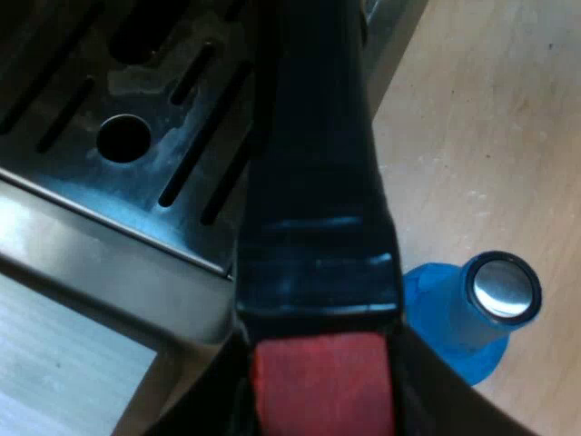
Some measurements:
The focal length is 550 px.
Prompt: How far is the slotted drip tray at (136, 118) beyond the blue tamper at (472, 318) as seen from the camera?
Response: Depth difference is 2.8 centimetres.

